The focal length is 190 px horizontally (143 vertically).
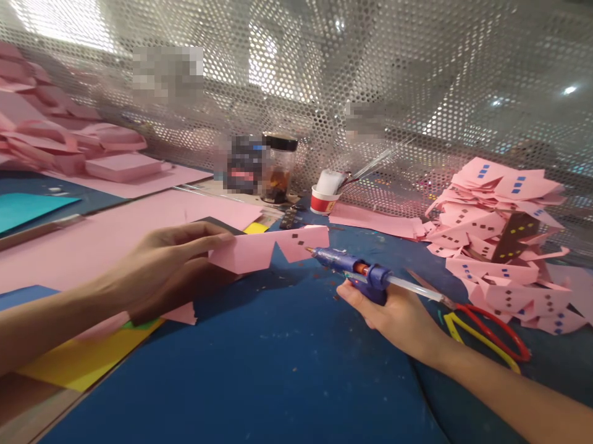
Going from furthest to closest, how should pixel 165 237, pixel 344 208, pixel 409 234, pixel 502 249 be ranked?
1. pixel 344 208
2. pixel 409 234
3. pixel 502 249
4. pixel 165 237

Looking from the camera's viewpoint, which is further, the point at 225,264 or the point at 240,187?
the point at 240,187

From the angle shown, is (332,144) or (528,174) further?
(332,144)

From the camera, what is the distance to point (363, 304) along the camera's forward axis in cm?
19.3

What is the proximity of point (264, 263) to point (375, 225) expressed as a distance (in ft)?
0.998

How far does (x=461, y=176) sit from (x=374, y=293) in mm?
360

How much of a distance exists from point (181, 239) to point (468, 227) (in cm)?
46.1

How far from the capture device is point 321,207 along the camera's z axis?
0.456m

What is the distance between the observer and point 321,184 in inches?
16.05

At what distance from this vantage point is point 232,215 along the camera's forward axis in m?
0.421

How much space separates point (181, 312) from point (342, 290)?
17.6 cm

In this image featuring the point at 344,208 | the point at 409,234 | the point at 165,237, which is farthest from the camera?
the point at 344,208

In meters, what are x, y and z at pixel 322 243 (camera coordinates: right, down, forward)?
(0.038, 0.041, 0.273)

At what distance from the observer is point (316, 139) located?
0.434 meters

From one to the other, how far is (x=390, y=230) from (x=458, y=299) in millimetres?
221

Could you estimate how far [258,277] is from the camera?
0.943ft

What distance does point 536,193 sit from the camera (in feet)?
0.809

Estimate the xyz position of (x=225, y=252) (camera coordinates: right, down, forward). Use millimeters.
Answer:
(-82, 49, 257)

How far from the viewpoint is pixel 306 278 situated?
29.2cm

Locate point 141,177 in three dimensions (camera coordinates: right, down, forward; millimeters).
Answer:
(-342, -134, 530)

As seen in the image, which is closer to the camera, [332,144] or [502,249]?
[502,249]

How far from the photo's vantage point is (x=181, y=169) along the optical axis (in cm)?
59.7

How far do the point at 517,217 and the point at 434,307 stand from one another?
0.748 ft
